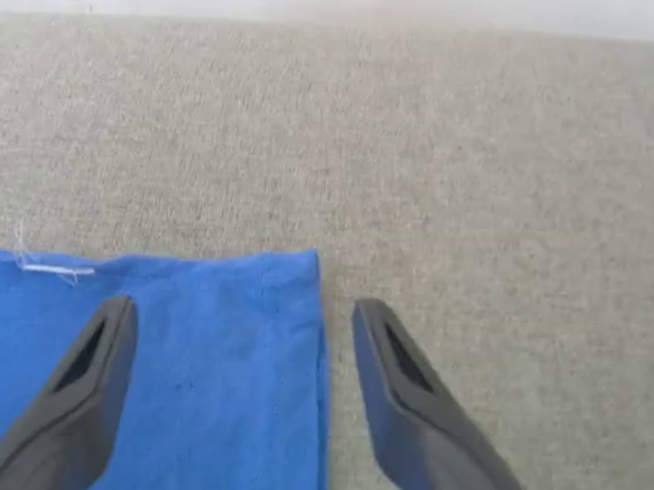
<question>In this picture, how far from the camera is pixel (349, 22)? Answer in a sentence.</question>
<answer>The distance from the camera to pixel (349, 22) is 42.9 centimetres.</answer>
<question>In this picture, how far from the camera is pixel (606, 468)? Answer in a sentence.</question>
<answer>The distance from the camera to pixel (606, 468) is 17.5 centimetres.</answer>
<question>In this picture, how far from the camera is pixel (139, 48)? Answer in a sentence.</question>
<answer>The distance from the camera to pixel (139, 48) is 27.9 centimetres.</answer>
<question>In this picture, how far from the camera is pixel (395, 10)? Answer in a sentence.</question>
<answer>The distance from the camera to pixel (395, 10) is 42.2 centimetres.</answer>
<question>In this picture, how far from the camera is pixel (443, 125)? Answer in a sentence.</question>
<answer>The distance from the camera to pixel (443, 125) is 25.8 centimetres.</answer>
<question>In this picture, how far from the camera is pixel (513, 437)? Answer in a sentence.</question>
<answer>The distance from the camera to pixel (513, 437) is 17.6 centimetres.</answer>
